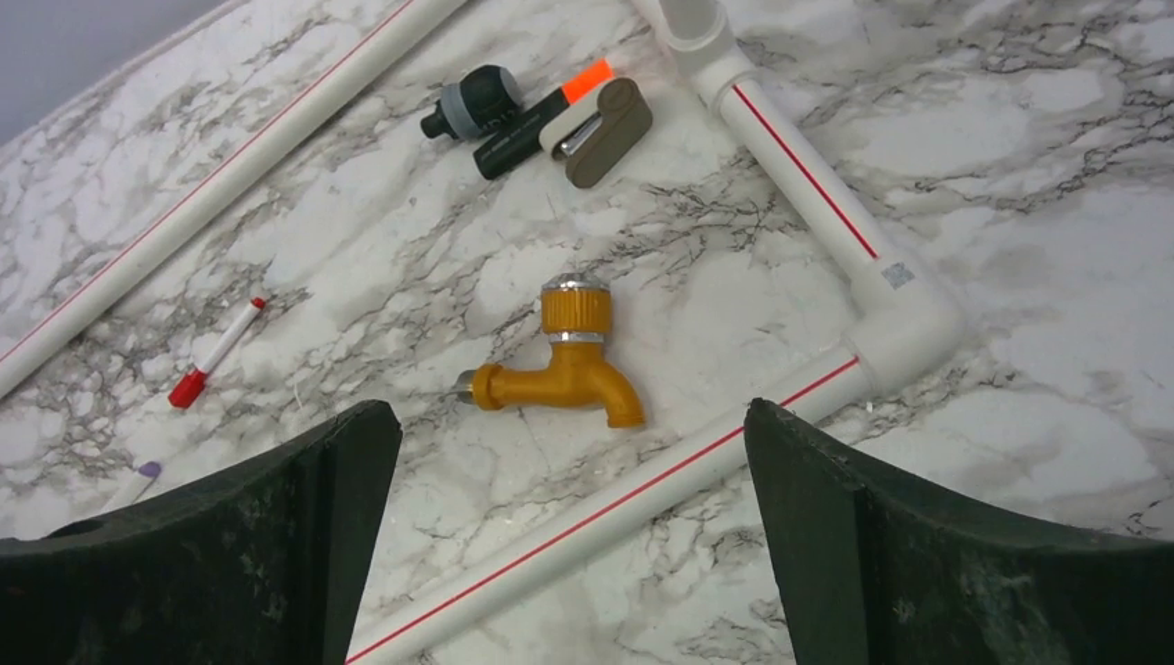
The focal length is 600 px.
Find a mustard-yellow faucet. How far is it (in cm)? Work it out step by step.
Location: (561, 374)
Opposite edges: (556, 407), (574, 280)
Size in pixels = √((574 - 556)² + (407 - 280)²) = 128 px
True size ≈ 6.8 cm
Distance from the camera = focal length · true size / size in pixels = 600 · 6.8 / 128 = 31.9 cm
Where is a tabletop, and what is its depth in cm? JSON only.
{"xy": [1040, 416], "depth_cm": 25.7}
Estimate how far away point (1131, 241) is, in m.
0.259
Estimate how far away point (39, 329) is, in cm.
53.6
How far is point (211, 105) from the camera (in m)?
0.539
